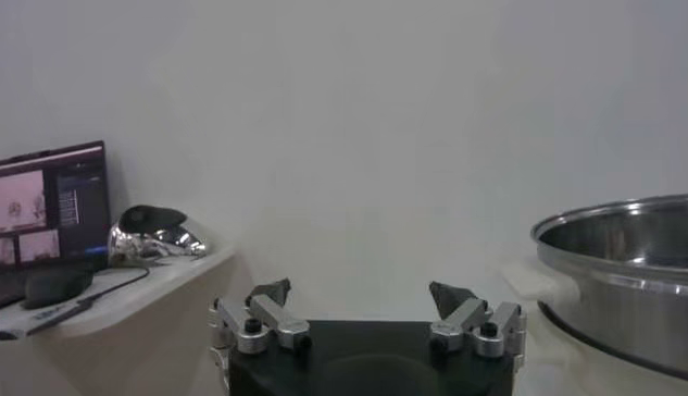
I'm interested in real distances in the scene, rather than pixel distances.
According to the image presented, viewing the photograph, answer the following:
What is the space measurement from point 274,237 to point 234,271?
4.53 inches

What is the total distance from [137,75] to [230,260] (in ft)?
1.385

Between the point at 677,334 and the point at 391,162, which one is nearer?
the point at 677,334

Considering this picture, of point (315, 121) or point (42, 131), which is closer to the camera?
point (315, 121)

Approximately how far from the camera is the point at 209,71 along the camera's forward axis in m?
0.704

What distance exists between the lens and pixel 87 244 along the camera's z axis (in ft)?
2.405

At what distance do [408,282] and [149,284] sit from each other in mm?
437

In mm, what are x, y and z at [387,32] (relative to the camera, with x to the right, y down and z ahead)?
(79, -301, 648)

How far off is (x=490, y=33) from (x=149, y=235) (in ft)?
2.330

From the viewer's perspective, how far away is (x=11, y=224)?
766 millimetres

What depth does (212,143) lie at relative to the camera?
0.714 metres

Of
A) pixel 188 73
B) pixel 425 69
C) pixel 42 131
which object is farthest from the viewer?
pixel 42 131

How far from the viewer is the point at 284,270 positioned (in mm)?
715

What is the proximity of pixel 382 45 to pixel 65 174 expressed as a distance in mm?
696

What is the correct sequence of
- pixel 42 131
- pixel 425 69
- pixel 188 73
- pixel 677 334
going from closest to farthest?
1. pixel 677 334
2. pixel 425 69
3. pixel 188 73
4. pixel 42 131

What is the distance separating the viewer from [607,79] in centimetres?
59.3

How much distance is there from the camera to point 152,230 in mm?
655

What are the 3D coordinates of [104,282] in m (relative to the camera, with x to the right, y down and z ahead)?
(-0.382, 0.134, 0.569)

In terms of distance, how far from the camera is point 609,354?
261 mm

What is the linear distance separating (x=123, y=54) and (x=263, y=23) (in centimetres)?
30.5

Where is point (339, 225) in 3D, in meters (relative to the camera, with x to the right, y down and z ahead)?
(-0.008, 0.053, 0.689)

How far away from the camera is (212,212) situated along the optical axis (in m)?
0.726

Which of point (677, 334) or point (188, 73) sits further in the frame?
point (188, 73)
